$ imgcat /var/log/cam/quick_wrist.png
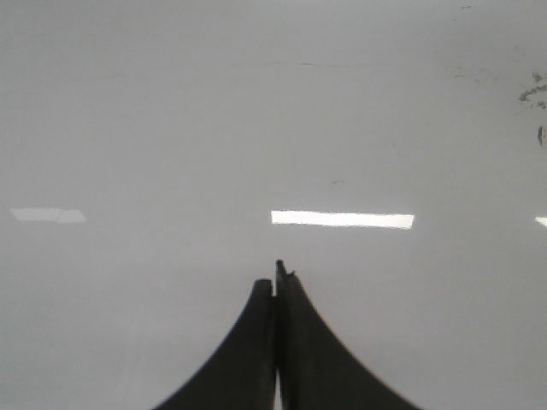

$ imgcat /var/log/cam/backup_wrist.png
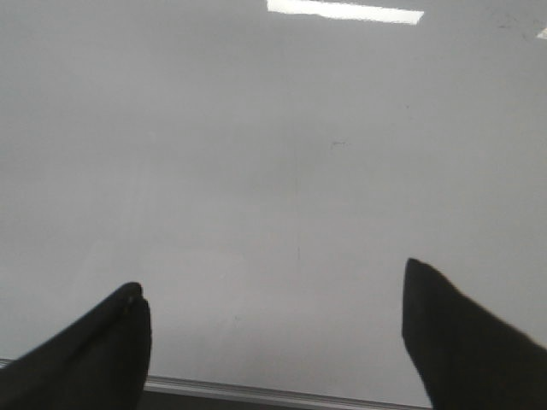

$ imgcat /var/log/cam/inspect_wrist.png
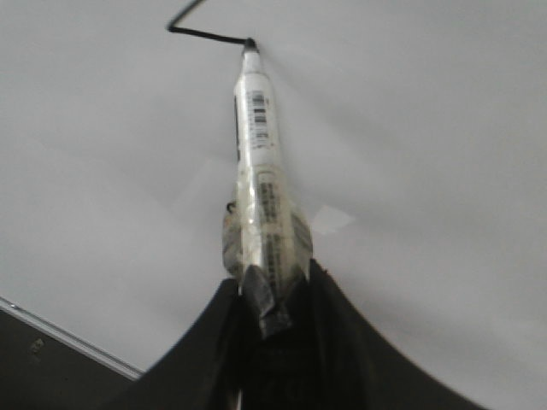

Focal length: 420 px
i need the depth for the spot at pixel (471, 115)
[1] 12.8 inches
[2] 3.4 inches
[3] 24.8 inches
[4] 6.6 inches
[4]
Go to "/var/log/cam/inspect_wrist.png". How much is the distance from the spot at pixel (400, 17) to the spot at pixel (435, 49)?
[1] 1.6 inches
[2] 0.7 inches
[2]
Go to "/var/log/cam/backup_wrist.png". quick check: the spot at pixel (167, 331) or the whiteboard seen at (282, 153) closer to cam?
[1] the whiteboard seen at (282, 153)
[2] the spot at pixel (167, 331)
[1]
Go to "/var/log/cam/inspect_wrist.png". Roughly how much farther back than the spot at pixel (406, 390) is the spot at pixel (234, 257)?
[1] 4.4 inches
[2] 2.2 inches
[2]
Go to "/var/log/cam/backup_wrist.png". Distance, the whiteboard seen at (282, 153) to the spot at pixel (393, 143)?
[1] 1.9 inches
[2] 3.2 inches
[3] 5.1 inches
[2]
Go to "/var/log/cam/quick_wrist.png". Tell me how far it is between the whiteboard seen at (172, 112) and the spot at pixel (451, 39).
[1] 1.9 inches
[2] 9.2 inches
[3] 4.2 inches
[2]
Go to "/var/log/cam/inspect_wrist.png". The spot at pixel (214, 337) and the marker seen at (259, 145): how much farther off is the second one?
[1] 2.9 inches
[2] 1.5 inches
[1]
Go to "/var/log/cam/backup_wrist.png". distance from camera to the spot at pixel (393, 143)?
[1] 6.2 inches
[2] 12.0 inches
[2]
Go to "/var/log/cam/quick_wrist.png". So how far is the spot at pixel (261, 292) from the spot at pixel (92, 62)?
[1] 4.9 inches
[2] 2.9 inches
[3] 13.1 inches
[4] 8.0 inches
[3]
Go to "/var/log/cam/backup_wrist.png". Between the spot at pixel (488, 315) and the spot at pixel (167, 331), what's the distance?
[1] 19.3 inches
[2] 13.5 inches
[2]
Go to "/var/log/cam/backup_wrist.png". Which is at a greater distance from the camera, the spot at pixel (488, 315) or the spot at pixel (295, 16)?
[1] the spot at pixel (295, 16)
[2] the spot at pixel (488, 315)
[1]
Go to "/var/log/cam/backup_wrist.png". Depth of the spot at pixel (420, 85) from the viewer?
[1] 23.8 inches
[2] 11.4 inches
[2]
